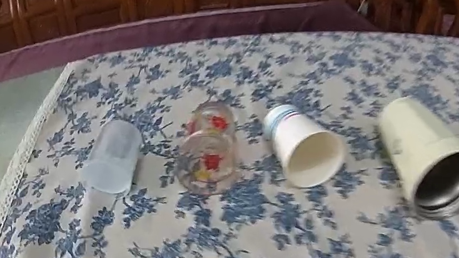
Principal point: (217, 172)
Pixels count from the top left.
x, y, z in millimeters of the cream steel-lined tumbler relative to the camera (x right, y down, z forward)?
(197, -20, 279)

